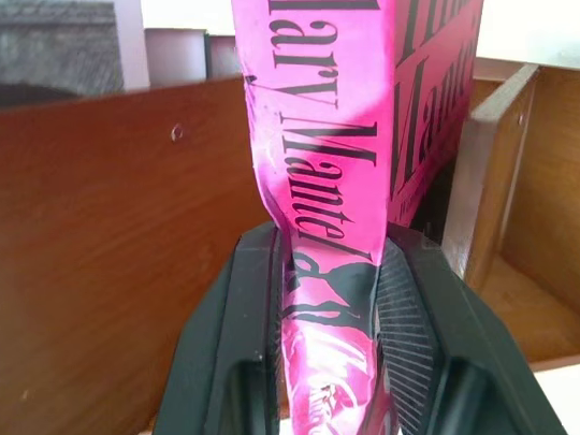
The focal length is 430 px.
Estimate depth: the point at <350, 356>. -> 4.1 inches
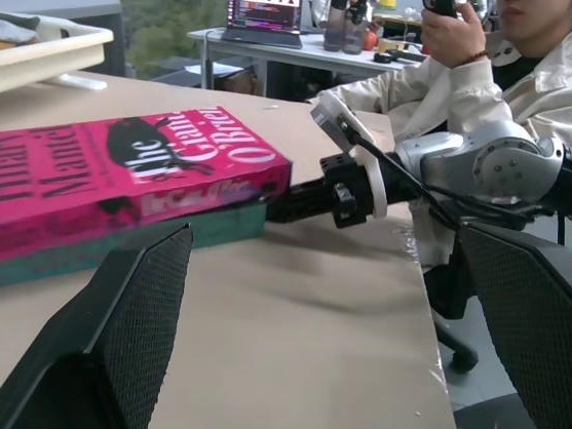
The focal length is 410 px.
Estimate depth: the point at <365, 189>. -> 13.7 inches
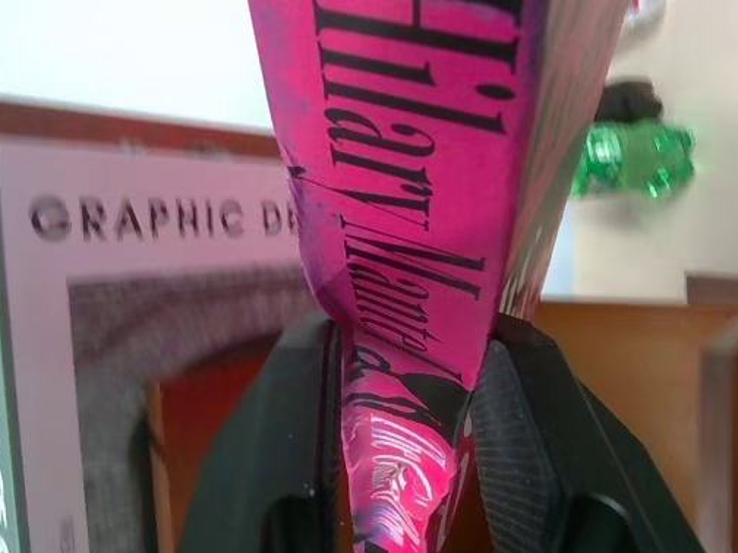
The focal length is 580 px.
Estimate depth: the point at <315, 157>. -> 2.5 inches
